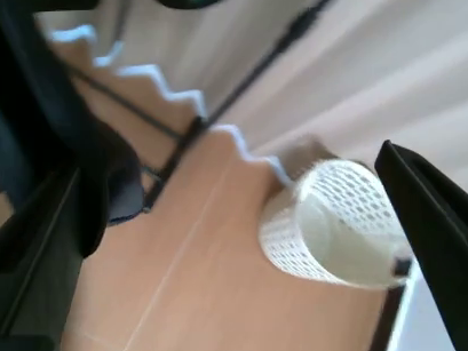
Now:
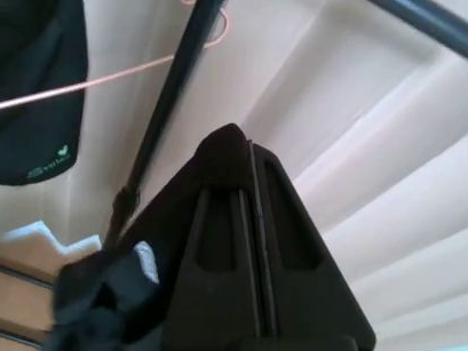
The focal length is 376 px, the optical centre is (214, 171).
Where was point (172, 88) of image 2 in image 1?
out of view
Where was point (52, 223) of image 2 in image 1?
[166, 68]
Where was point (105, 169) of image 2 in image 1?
[238, 18]
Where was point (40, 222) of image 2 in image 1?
[155, 65]
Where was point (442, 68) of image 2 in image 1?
out of view
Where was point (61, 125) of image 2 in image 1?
out of view
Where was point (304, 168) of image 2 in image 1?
[456, 38]
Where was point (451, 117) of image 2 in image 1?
out of view
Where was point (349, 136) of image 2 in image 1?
out of view
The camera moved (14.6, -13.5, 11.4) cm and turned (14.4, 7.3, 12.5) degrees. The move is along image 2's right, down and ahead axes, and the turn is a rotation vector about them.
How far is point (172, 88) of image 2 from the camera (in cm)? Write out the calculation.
In image 1: out of view, so can't triangulate
Depth: about 34.3 cm
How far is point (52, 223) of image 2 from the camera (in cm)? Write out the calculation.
In image 1: (166, 68)
Lens distortion: small
With the camera's turn undone = (166, 68) rotated by (-14.4, -7.3, -12.5) degrees = (108, 181)
Parallax in x = 108 - 52 = 56 px
Pixels from centre = 108 - 214 = -106 px
Depth = (focal length * move right - pixels from centre * move ahead) / parallax = (376 * 14.6 - (-106) * 11.4) / 56 = (5489.6 - (-1208.4)) / 56 = 6698 / 56 = 119.6 cm
